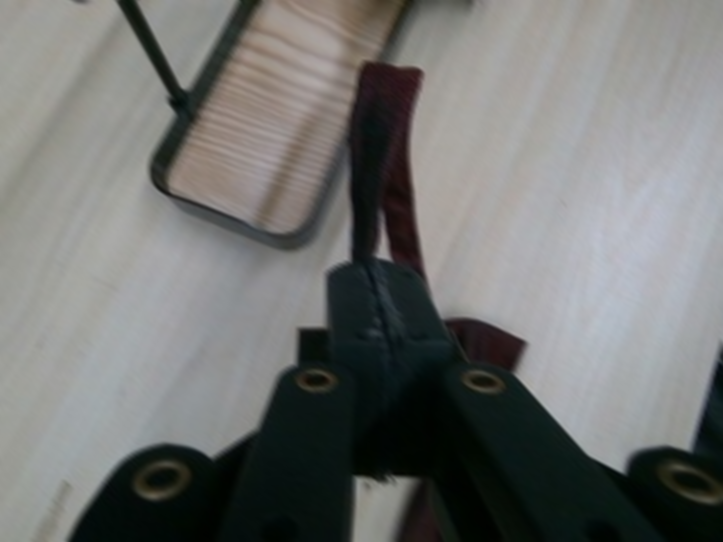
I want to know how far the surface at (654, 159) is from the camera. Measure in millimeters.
300 millimetres.

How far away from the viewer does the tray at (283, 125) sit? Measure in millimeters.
291 millimetres.

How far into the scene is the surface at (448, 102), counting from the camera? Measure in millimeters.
309 millimetres.

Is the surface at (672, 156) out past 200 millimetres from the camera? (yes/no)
Yes.

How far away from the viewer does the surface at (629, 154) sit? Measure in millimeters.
301 millimetres.

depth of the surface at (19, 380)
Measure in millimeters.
262 millimetres.

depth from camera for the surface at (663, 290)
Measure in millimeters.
282 millimetres.

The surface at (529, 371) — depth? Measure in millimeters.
269 millimetres.

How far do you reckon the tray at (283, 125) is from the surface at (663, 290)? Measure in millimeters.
235 millimetres.

